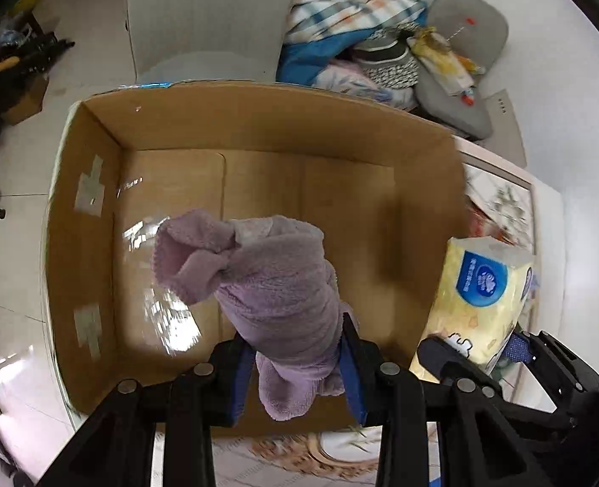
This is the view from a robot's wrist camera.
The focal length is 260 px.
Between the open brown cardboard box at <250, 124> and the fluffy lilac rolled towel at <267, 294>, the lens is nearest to the fluffy lilac rolled towel.
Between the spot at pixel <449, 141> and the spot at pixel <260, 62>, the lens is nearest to the spot at pixel <449, 141>.
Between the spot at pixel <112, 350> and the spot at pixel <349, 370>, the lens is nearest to the spot at pixel <349, 370>.
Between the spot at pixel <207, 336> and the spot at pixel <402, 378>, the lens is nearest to the spot at pixel <402, 378>.
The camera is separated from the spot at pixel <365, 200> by 11.0 in.
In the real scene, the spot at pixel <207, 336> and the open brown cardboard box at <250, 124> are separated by 7.9 in, point to point.
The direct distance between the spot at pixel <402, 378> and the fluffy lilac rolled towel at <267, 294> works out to 2.0 in.
